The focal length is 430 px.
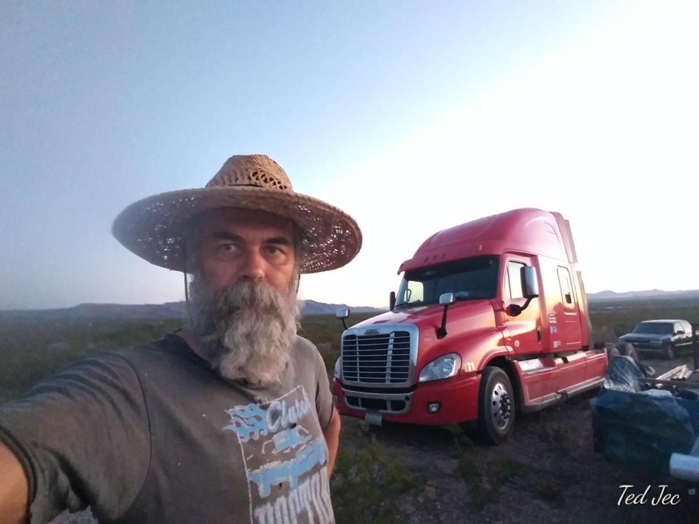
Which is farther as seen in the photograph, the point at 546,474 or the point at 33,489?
the point at 546,474

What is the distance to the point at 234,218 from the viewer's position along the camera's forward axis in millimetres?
1769

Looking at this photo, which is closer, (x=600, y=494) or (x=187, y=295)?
(x=187, y=295)

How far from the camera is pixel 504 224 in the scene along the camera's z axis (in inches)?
261

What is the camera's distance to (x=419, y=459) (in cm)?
520

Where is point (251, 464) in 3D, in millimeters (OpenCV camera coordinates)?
(-315, 652, 1379)

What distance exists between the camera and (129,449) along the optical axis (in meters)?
1.17

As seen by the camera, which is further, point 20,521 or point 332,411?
point 332,411

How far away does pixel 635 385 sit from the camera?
202 inches

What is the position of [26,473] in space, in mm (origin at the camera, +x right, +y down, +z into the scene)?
(-729, 478, 969)

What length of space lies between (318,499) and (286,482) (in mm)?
218

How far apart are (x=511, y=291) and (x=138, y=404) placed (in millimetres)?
5884

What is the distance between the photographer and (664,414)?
3771 millimetres

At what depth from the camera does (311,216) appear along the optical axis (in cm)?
207

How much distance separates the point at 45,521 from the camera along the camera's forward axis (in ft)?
3.32

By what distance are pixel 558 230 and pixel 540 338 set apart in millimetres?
2334

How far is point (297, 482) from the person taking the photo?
1.51m

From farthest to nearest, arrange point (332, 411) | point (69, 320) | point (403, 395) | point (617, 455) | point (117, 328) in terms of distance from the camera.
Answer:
1. point (117, 328)
2. point (69, 320)
3. point (403, 395)
4. point (617, 455)
5. point (332, 411)

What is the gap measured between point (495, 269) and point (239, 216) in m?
5.15

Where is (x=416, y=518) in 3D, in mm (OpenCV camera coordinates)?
(584, 2248, 3762)

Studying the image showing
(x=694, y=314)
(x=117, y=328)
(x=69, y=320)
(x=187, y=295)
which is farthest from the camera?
(x=694, y=314)

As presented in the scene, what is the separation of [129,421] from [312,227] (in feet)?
4.11

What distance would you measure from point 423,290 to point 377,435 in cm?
229
